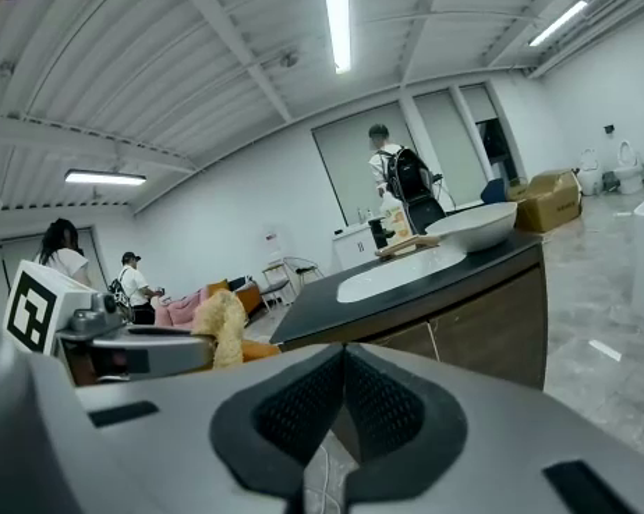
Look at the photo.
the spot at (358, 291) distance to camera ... 0.68 m
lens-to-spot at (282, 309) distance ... 3.19 m
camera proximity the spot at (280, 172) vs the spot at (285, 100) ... the spot at (285, 100)
